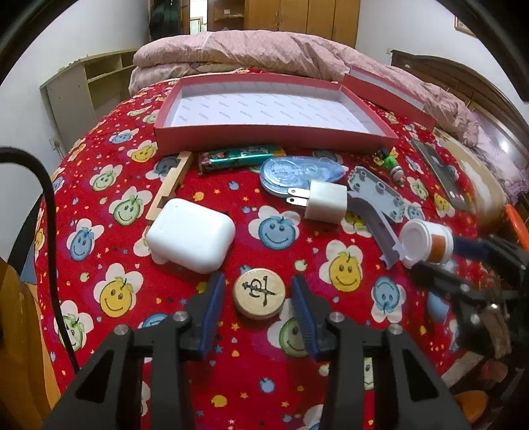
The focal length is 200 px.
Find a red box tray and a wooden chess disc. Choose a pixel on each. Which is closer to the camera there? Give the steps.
Red box tray: pixel (264, 134), depth ~ 17.4 cm
Wooden chess disc: pixel (259, 292), depth ~ 11.1 cm
Comparison: 11.1 < 17.4
Closer to the camera: wooden chess disc
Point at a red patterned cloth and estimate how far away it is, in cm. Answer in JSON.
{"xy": [234, 364], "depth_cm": 9.6}
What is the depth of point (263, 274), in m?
0.117
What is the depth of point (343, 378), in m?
0.044
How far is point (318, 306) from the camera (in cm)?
8.4
